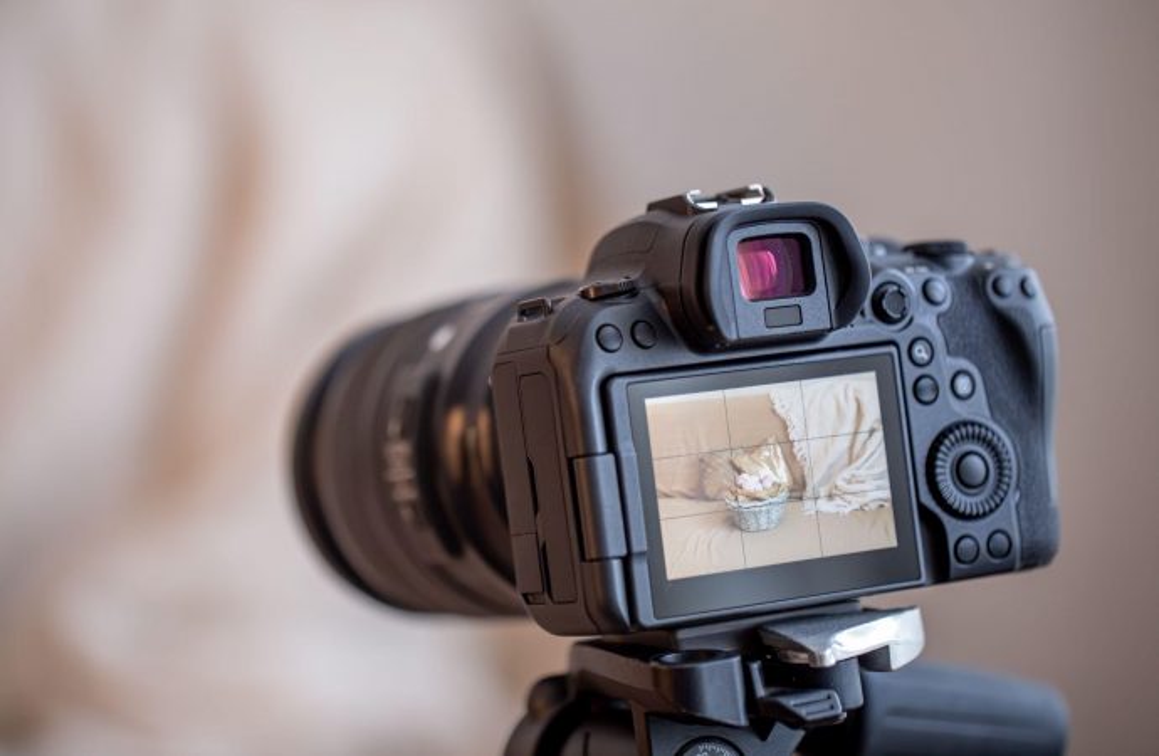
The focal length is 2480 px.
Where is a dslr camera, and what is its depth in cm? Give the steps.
Location: (697, 427)
Endpoints: (294, 474), (1054, 380)
Apparent size = sqrt((1054 - 294)**2 + (474 - 380)**2) = 766 px
Actual size ~ 18.5 cm
Depth = focal length * actual size / apparent size = 2480 * 18.5 / 766 = 59.9 cm
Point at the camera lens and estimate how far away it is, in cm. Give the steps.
Location: (410, 464)
Endpoints: (407, 323), (417, 609)
Apparent size = sqrt((417 - 407)**2 + (609 - 323)**2) = 286 px
Actual size ~ 9.3 cm
Depth = focal length * actual size / apparent size = 2480 * 9.3 / 286 = 80.6 cm
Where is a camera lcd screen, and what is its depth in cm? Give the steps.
Location: (775, 484)
Endpoints: (644, 501), (906, 464)
Apparent size = sqrt((906 - 644)**2 + (501 - 464)**2) = 265 px
Actual size ~ 6.3 cm
Depth = focal length * actual size / apparent size = 2480 * 6.3 / 265 = 59.0 cm
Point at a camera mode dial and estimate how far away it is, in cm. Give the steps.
Location: (971, 469)
Endpoints: (968, 422), (973, 518)
Apparent size = sqrt((973 - 968)**2 + (518 - 422)**2) = 96 px
Actual size ~ 2.4 cm
Depth = focal length * actual size / apparent size = 2480 * 2.4 / 96 = 62.0 cm
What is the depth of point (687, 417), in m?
0.58
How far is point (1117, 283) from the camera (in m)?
0.98
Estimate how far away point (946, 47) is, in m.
1.02
